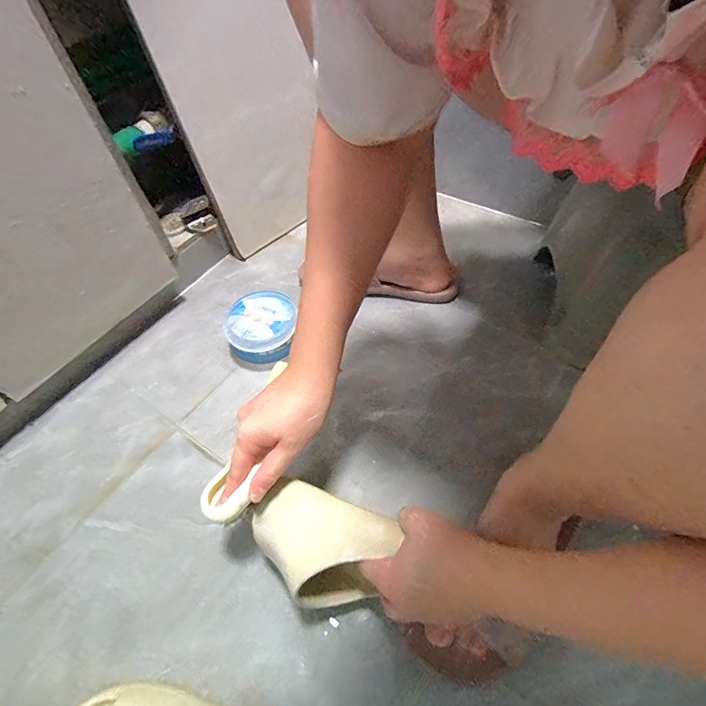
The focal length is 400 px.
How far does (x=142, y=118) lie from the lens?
58.9 centimetres

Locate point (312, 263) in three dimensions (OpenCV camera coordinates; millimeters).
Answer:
(-36, -79, 350)

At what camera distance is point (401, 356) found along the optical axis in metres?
0.606

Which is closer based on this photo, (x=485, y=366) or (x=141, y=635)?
(x=141, y=635)

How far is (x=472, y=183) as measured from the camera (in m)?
0.810

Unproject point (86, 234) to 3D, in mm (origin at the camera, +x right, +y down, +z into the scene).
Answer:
(-335, -149, 500)

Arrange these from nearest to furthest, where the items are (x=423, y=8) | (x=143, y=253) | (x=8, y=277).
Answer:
(x=423, y=8) < (x=8, y=277) < (x=143, y=253)

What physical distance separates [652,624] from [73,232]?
657mm

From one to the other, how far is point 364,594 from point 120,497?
317 mm

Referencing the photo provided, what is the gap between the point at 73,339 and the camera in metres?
0.545

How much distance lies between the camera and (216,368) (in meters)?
0.604

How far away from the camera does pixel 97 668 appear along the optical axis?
15.07 inches

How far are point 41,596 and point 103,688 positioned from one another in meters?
0.125

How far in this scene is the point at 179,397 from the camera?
0.573 m

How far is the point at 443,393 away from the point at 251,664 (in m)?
0.382

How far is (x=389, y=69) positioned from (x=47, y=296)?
483 millimetres

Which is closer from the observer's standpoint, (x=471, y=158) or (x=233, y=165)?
(x=233, y=165)

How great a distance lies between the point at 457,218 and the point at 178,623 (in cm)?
76.0

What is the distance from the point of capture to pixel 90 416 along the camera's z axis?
557mm

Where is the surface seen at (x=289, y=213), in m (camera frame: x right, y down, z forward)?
(-0.123, -0.271, 0.772)

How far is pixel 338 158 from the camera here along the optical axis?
31.7cm

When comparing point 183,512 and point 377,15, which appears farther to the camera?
point 183,512

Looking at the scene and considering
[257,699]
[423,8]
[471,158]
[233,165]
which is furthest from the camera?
[471,158]
